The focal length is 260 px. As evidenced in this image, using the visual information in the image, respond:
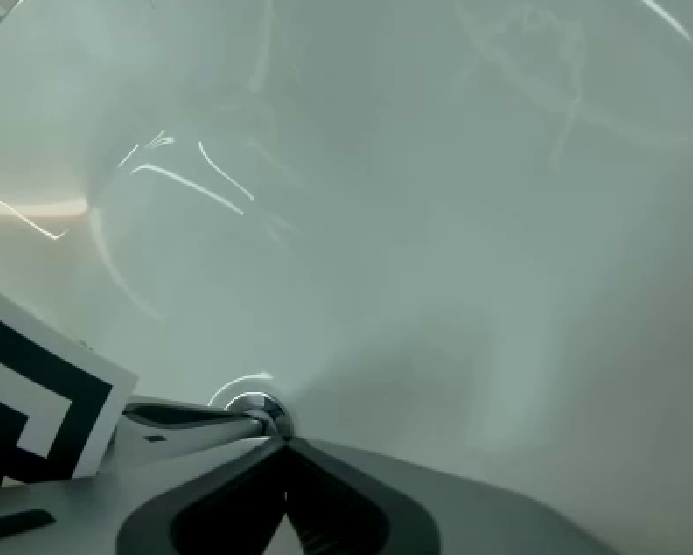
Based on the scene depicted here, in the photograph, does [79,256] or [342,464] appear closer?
[342,464]

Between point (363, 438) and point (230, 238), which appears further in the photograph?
point (230, 238)

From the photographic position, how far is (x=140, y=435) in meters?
0.076

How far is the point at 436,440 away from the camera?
0.126 metres

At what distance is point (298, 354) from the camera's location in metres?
0.169

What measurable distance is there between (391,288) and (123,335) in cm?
30.6

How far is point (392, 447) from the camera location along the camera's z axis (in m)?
0.131

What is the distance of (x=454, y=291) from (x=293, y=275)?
10.6 cm

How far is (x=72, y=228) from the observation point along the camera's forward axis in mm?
404

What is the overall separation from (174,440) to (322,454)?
69 millimetres

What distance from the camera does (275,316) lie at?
0.184m

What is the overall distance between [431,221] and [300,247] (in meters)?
0.089

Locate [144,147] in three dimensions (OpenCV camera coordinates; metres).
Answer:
(-0.372, -0.268, 0.398)

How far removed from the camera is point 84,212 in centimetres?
42.6

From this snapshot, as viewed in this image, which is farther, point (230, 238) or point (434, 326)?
point (230, 238)

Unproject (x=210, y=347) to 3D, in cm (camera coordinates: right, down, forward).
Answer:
(-11.2, 5.8, 19.5)

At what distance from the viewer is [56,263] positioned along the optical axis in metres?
0.348

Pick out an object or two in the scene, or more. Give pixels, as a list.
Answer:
- stopper (249, 408)
